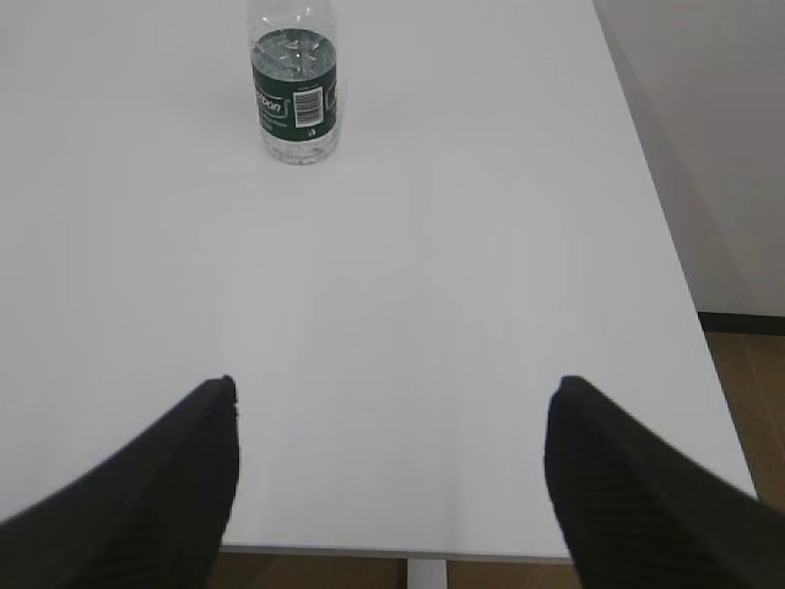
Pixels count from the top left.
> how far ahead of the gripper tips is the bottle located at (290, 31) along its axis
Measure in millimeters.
323
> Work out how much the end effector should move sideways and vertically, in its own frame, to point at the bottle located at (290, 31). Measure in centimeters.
5.8 left, 5.3 up
